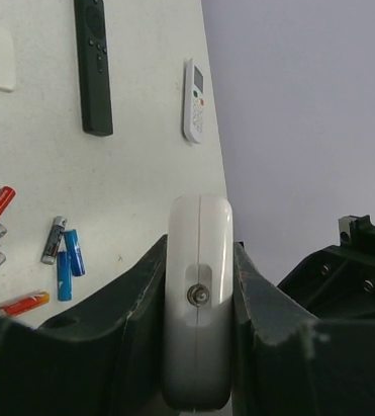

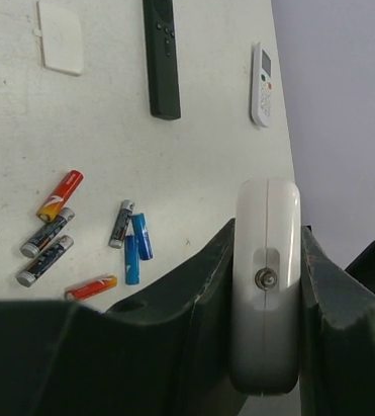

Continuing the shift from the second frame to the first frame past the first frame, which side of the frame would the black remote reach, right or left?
left
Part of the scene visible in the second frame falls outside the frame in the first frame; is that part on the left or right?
left
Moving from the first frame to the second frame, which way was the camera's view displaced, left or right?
left
